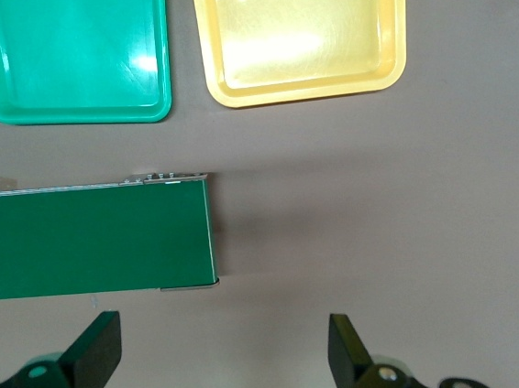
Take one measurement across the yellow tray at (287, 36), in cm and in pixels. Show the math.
Real span ≈ 26.5 cm
Edges: (201, 40), (404, 40)
Span in the image = 404 - 201 = 203 px
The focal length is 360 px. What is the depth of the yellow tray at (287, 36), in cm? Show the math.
Distance = focal length · real span / span in the image = 360 · 26.5 / 203 = 47.0 cm
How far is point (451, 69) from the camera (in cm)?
49.1
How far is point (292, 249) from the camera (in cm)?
55.7
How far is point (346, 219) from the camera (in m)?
0.546
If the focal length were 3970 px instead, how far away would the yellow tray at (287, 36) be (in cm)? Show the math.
Distance = focal length · real span / span in the image = 3970 · 26.5 / 203 = 518.3 cm
